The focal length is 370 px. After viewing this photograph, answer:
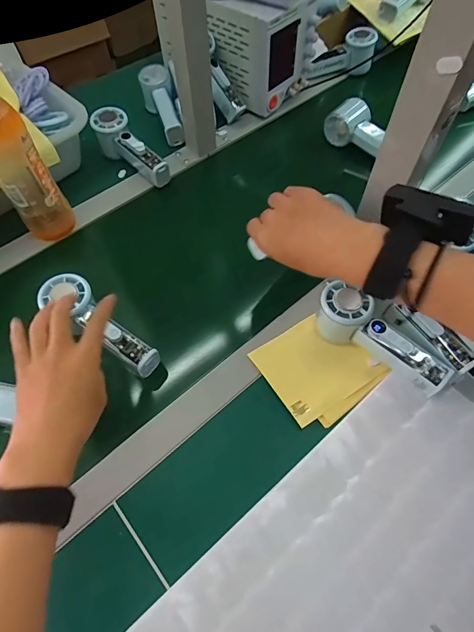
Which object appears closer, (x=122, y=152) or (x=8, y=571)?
(x=8, y=571)

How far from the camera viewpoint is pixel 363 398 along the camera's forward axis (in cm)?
40.5

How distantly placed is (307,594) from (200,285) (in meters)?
0.854

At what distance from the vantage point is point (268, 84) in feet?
1.995

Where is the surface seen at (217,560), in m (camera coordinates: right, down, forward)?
(-0.018, 0.218, 0.331)

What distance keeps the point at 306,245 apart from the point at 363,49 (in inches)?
23.19

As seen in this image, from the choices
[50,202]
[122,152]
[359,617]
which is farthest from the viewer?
[122,152]

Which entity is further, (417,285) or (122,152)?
(122,152)

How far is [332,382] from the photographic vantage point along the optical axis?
0.419m

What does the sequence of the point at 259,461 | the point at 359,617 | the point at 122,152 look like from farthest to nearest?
the point at 122,152 > the point at 259,461 > the point at 359,617

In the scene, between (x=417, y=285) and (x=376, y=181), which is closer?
(x=417, y=285)

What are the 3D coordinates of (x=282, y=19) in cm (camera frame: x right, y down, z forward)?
(6.8, -44.3, 55.8)

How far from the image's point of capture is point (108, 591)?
0.341 metres

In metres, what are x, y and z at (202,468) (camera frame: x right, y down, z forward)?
(-0.039, 0.173, 0.422)

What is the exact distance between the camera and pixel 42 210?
0.490 metres

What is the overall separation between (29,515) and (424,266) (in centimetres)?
34.0

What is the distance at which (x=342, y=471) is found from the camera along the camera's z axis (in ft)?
1.209

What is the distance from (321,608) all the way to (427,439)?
187 mm

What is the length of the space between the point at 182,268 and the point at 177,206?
0.183m

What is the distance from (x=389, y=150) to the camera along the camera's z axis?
0.336 metres

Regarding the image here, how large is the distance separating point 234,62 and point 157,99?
0.465ft

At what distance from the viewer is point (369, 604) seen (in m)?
0.313

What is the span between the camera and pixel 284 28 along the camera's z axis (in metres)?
0.571
